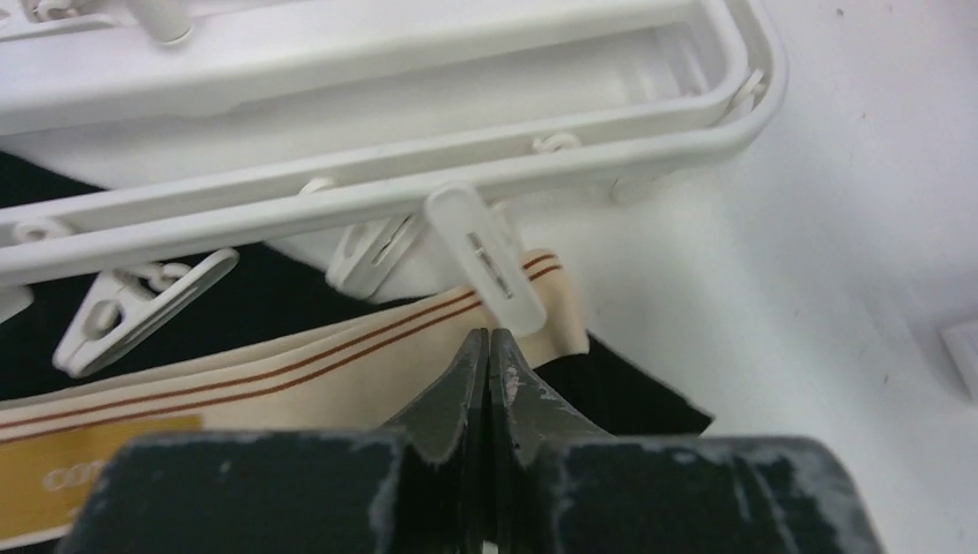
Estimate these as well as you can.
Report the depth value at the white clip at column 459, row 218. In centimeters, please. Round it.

13 cm

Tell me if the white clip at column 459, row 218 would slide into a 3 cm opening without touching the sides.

Yes

